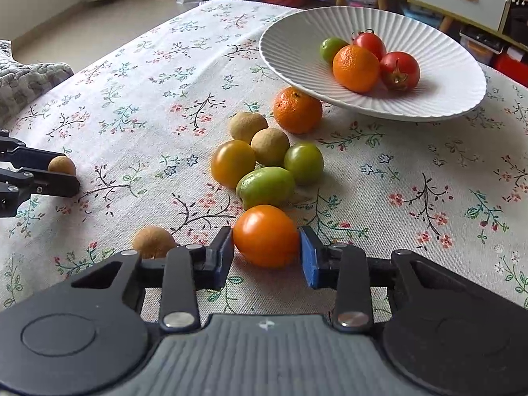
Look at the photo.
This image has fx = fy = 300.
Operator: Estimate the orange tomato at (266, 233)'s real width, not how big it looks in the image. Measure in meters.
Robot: 0.032 m
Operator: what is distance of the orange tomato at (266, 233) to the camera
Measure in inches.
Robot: 5.0 in
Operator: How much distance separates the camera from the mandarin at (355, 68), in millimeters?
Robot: 223 mm
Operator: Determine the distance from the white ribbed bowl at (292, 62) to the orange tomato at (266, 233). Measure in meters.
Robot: 0.168 m
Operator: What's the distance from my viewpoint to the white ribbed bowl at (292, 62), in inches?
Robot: 9.6 in
